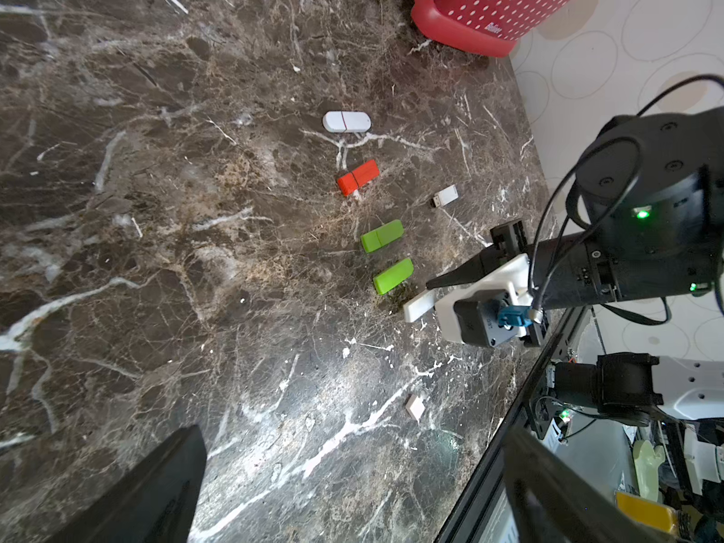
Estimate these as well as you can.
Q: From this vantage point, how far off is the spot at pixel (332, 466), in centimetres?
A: about 25.7 centimetres
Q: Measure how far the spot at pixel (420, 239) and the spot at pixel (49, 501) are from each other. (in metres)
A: about 0.352 metres
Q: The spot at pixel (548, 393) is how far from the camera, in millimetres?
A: about 508 millimetres
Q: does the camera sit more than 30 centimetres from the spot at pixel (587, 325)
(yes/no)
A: yes
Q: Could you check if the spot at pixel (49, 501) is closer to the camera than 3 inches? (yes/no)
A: no
